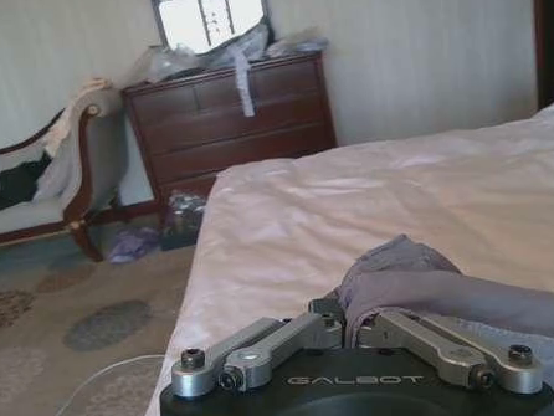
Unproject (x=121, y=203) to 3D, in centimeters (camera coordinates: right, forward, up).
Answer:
(-109.8, 355.2, 3.8)

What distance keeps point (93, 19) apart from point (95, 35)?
99 millimetres

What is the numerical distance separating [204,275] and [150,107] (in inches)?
87.28

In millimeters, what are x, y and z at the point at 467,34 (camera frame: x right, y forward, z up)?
(1333, 3289, 1218)

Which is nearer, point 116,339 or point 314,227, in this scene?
point 314,227

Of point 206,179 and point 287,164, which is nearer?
point 287,164

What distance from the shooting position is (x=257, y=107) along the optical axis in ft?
9.52

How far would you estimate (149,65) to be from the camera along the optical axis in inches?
113.23

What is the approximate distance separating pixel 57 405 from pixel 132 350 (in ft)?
1.00

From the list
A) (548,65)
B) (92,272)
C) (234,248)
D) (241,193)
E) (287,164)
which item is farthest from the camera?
(548,65)

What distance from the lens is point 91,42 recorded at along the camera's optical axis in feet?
10.55

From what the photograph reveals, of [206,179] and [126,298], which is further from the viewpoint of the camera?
[206,179]

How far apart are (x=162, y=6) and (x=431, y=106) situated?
194.7cm

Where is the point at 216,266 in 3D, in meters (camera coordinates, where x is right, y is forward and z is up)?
(-0.106, 0.890, -0.104)

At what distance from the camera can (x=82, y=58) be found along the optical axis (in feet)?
10.65

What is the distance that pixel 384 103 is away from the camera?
3422 mm

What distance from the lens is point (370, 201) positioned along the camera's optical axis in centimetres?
104.7

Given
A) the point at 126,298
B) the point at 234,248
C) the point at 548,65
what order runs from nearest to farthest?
1. the point at 234,248
2. the point at 126,298
3. the point at 548,65

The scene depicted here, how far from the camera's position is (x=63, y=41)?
3207 millimetres

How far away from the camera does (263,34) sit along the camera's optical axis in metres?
2.87

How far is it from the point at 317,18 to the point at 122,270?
6.607 feet

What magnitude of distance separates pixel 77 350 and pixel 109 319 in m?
0.21

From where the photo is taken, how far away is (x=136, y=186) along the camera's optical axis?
138.69 inches
